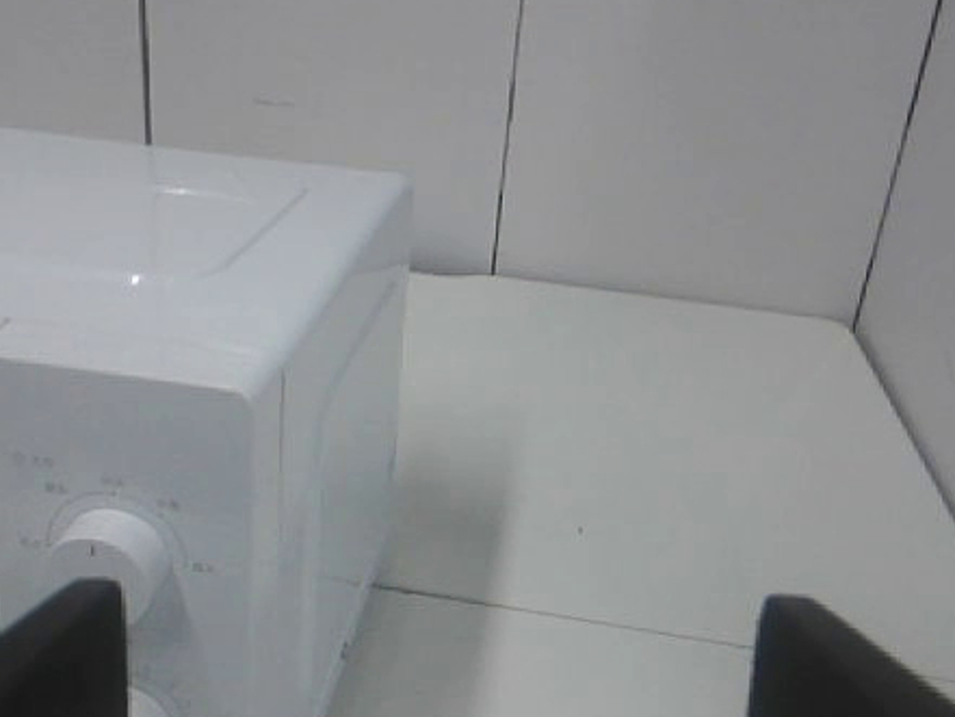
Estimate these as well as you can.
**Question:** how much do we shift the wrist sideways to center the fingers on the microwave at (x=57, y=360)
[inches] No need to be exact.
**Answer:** 5 to the left

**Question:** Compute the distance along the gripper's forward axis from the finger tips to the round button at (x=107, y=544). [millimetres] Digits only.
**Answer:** 211

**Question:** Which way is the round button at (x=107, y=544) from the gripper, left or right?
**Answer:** left

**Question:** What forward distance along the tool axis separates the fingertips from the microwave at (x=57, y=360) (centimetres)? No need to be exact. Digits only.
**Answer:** 23

